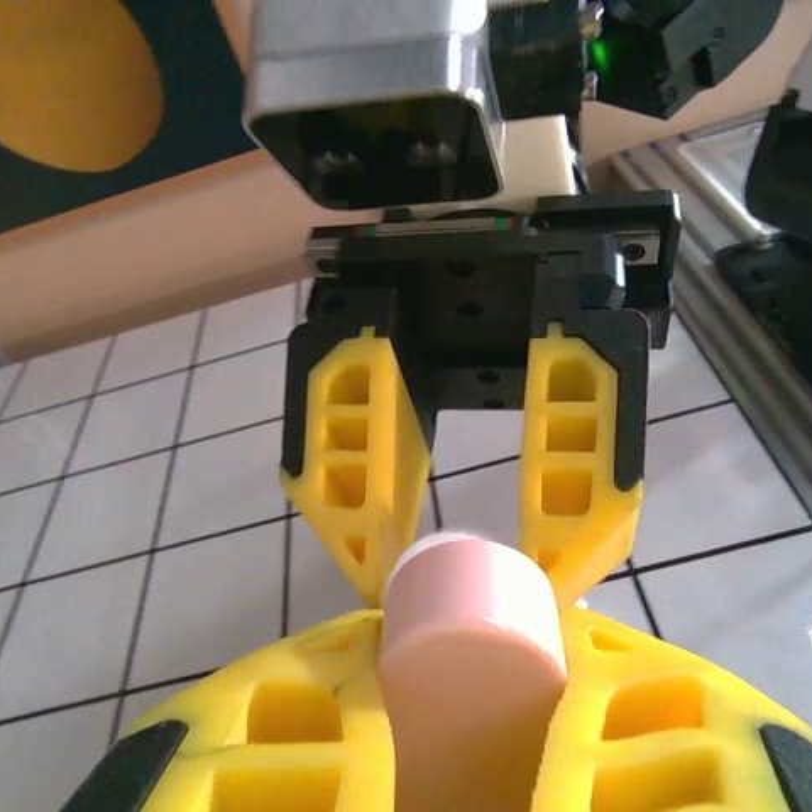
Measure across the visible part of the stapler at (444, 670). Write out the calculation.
True span ≈ 2.0 cm
Opposite edges: (379, 670), (565, 670)
Span in the image = 565 - 379 = 186 px
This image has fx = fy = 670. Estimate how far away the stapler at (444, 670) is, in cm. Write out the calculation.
Depth = focal length * true span / span in the image = 670 * 2.0 / 186 = 7.2 cm
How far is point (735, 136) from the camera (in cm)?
64.7
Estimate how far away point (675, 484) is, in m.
0.391
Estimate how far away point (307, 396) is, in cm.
15.9
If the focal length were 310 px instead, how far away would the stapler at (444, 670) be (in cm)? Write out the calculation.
Depth = focal length * true span / span in the image = 310 * 2.0 / 186 = 3.3 cm
